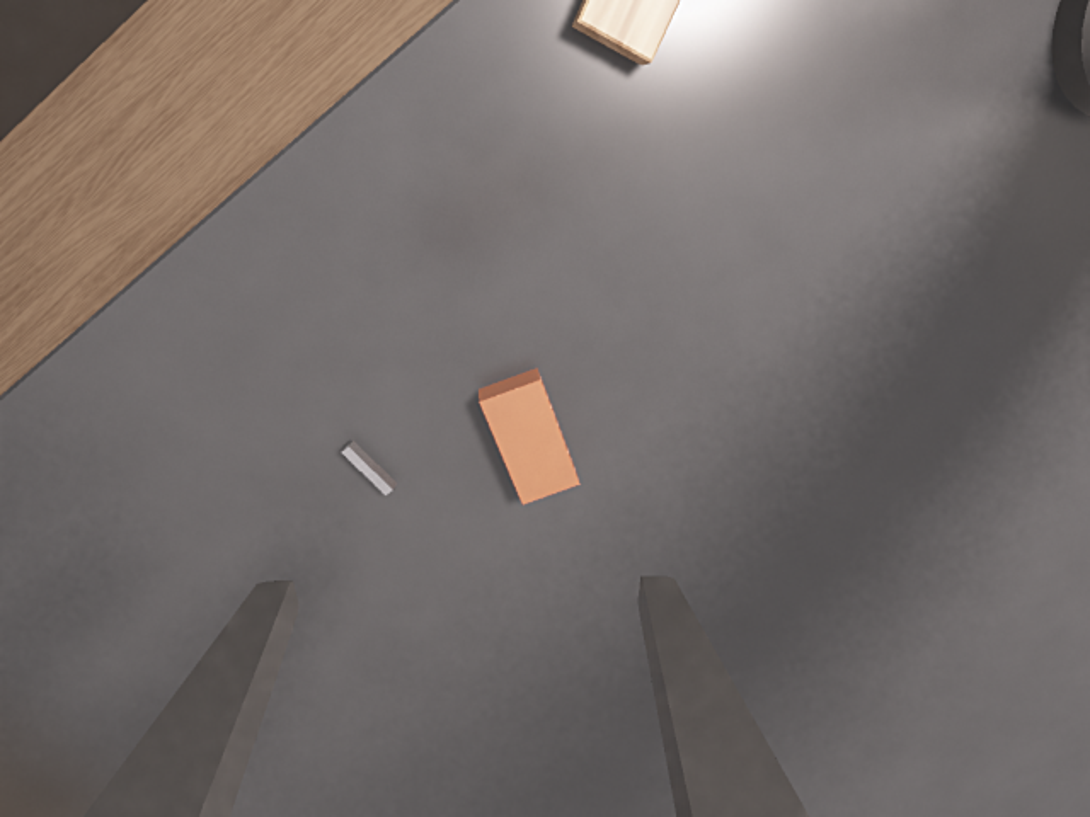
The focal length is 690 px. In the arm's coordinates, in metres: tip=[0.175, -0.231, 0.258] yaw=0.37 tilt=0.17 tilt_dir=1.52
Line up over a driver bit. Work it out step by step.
Driver bit: at (368, 467)
Where the gripper would land: (467, 300)
Error right in the picture: about -0.052 m
Error up in the picture: about -0.085 m
Picture right, in the arm's axes = (cos(yaw), sin(yaw)) = (cos(0.37), sin(0.37)) = (0.932, 0.362)
Picture up, in the arm's axes = (-sin(yaw), cos(yaw)) = (-0.362, 0.932)
Move = error right * picture right + error up * picture up = -0.052 * (0.932, 0.362) + (-0.085) * (-0.362, 0.932) = (-0.018, -0.098) m
Target = tip + move = (0.175, -0.231) + (-0.018, -0.098) = (0.157, -0.329) m
Length of the move = sqrt((-0.018)^2 + (-0.098)^2) = 0.100 m
Lined up already (within 0.02 m)? 0.100 >= 0.02, so no
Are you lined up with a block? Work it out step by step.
Block: at (528, 436)
Where the gripper would land: (467, 300)
Error right in the picture: about 0.029 m
Error up in the picture: about -0.066 m
Picture right, in the arm's axes = (cos(yaw), sin(yaw)) = (cos(0.37), sin(0.37)) = (0.932, 0.362)
Picture up, in the arm's axes = (-sin(yaw), cos(yaw)) = (-0.362, 0.932)
Move = error right * picture right + error up * picture up = 0.029 * (0.932, 0.362) + (-0.066) * (-0.362, 0.932) = (0.051, -0.051) m
Target = tip + move = (0.175, -0.231) + (0.051, -0.051) = (0.226, -0.282) m
Length of the move = sqrt(0.051^2 + (-0.051)^2) = 0.072 m
Lined up (within 0.02 m)? 0.072 >= 0.02, so no
